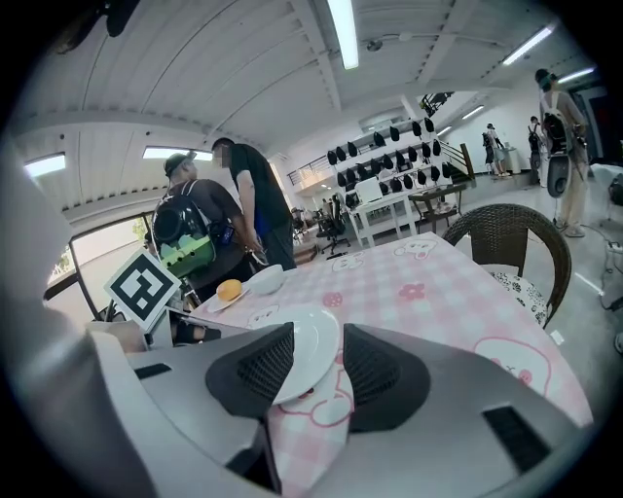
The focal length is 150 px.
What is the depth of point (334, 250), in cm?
308.0
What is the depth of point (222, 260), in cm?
83.2
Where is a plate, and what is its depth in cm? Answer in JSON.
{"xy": [316, 327], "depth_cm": 18.8}
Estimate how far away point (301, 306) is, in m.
0.247
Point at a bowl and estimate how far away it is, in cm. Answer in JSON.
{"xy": [265, 282], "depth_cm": 33.2}
